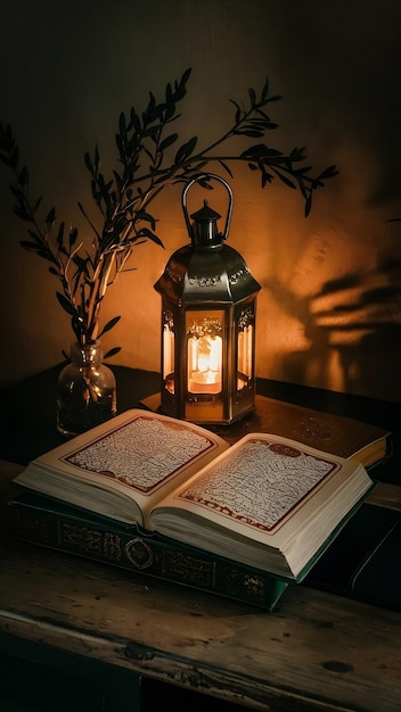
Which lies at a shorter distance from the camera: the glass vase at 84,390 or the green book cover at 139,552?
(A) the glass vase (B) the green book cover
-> (B)
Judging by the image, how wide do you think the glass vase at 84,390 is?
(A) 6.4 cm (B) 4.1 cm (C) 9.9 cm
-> (A)
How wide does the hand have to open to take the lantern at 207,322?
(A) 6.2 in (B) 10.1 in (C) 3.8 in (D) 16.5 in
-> (C)
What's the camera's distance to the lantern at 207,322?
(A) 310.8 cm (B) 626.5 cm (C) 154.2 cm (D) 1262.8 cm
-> (C)
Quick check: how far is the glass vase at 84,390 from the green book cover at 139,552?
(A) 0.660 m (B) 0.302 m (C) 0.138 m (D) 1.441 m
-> (B)
